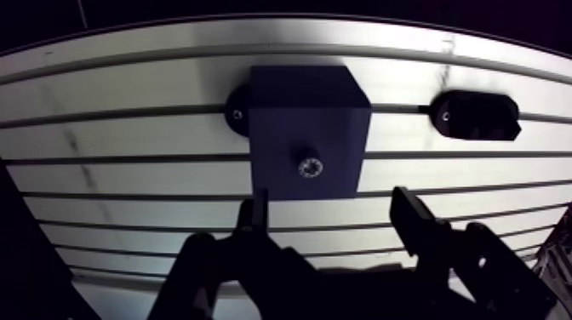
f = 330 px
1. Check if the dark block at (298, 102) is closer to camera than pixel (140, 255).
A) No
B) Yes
B) Yes
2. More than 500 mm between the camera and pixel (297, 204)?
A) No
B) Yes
A) No
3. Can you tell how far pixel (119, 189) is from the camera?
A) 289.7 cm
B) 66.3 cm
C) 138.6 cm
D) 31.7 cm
D) 31.7 cm
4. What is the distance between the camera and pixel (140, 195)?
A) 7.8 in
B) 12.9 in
B) 12.9 in
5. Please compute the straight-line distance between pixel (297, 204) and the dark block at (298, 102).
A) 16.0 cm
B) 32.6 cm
A) 16.0 cm
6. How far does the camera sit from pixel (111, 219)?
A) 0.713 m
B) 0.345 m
B) 0.345 m
